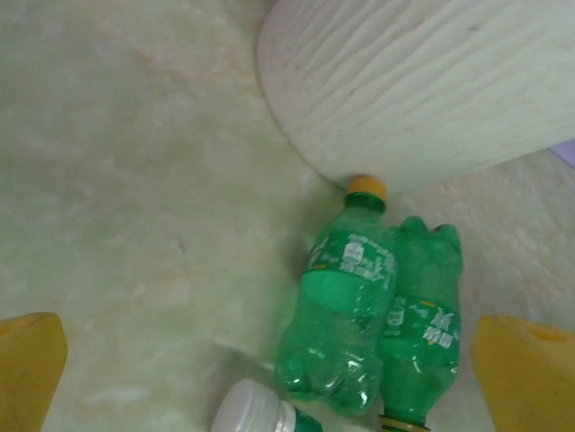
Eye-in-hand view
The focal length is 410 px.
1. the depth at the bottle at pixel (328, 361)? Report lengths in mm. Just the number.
227
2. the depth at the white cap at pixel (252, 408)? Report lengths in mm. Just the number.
208
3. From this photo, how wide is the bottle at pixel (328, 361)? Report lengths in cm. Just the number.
5.8
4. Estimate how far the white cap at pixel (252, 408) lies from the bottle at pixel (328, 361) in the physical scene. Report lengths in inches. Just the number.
1.9
